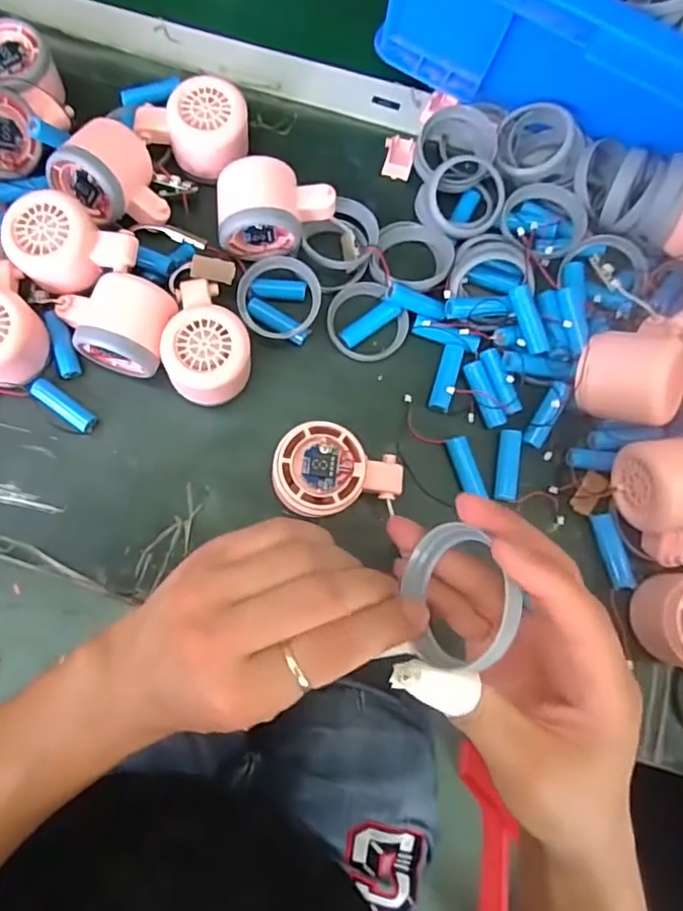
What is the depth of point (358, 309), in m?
0.430
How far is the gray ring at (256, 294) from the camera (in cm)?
42.4
